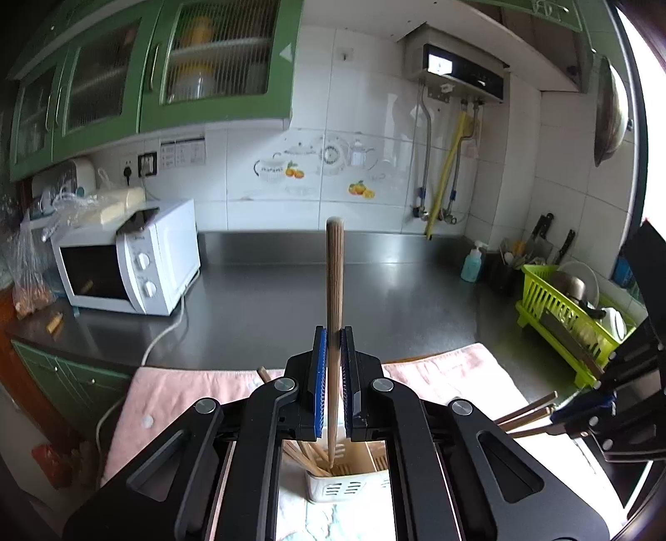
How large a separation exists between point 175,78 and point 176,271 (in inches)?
20.86

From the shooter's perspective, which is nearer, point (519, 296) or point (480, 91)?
point (480, 91)

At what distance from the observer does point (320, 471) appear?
0.18m

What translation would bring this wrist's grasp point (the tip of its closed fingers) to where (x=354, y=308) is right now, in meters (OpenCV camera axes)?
(0.054, 0.076, 0.576)

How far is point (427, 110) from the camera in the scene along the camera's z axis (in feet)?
2.57

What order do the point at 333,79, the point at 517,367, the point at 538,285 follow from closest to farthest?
1. the point at 517,367
2. the point at 538,285
3. the point at 333,79

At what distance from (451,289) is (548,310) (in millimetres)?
376

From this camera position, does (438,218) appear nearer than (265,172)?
No

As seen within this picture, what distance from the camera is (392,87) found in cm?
73.2

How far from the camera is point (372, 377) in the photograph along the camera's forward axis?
0.282 feet

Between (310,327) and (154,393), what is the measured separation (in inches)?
15.50

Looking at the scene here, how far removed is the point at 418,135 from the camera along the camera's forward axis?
2.716 ft

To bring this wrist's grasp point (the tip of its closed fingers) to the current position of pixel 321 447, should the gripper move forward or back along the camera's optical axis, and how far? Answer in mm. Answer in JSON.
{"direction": "forward", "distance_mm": 94}

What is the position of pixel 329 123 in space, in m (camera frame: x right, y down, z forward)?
(-0.021, -0.491, 0.768)

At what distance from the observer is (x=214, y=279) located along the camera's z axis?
30.85 inches

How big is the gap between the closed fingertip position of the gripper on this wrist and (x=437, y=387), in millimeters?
422

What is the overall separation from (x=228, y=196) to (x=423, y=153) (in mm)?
730

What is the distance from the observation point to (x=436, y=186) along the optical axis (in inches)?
36.42

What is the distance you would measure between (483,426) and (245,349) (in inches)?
21.13

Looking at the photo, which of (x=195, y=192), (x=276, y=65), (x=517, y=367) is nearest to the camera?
(x=276, y=65)

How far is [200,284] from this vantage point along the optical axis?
74.1cm

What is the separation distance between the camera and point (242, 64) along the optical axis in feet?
1.47

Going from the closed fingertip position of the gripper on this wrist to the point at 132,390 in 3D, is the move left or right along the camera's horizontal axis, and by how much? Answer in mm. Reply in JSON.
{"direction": "left", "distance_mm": 389}

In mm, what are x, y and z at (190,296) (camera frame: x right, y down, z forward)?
(-428, 81, 672)

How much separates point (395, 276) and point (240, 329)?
573mm

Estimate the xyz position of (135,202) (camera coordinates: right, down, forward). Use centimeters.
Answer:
(-64.2, -21.3, 62.2)

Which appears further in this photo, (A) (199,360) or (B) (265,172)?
(B) (265,172)
